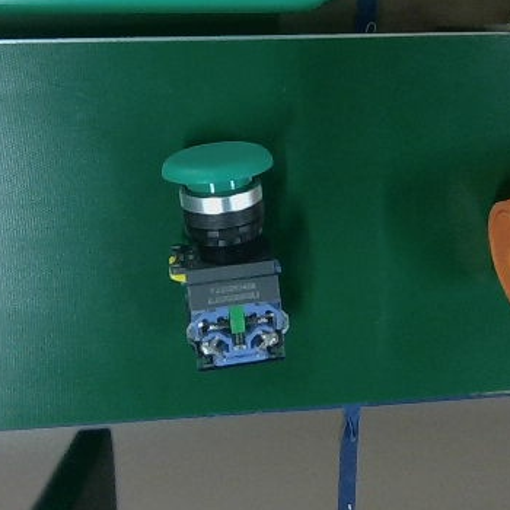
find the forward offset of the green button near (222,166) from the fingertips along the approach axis 78 millimeters.
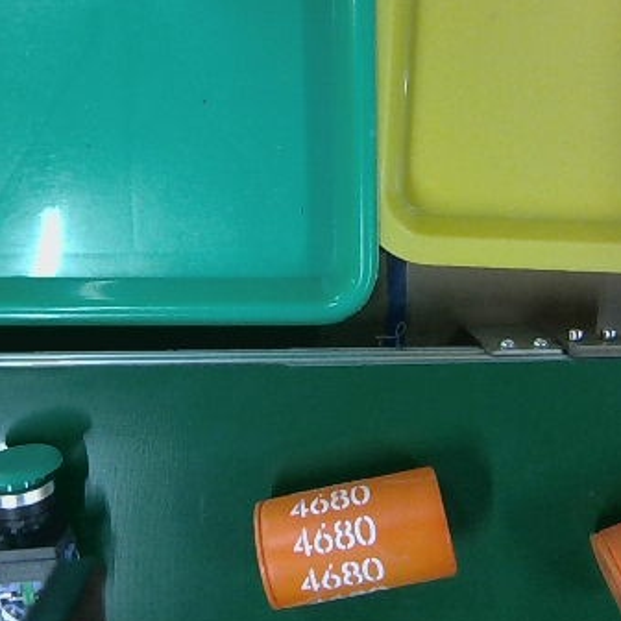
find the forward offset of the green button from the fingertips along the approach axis 215 millimeters.
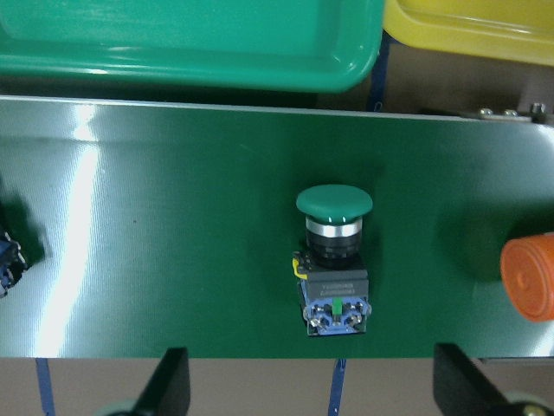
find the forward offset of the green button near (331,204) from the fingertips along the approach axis 52 millimeters.
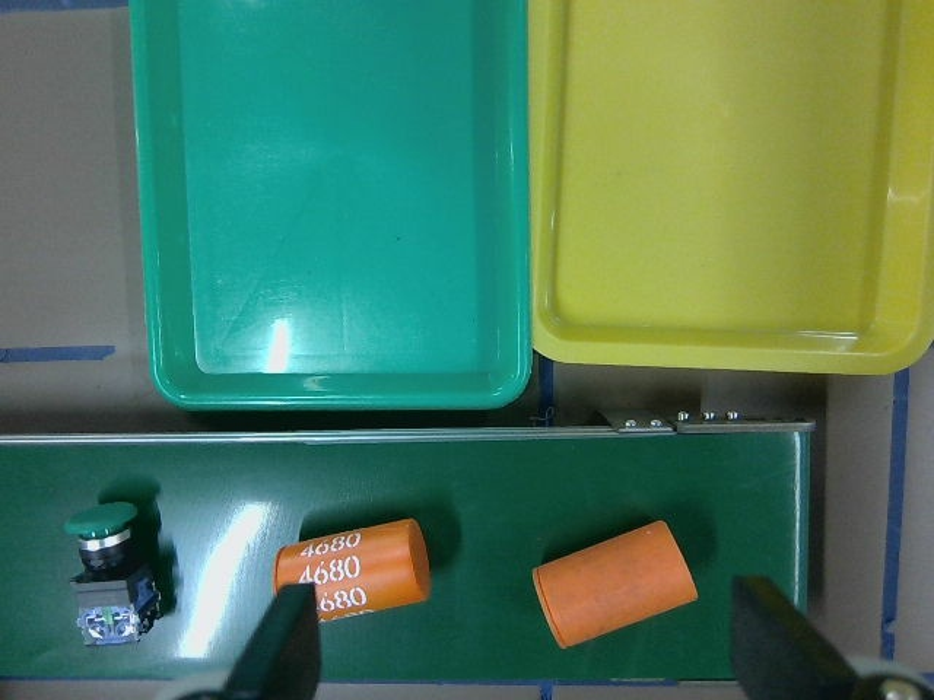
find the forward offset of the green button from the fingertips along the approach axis 235 millimeters.
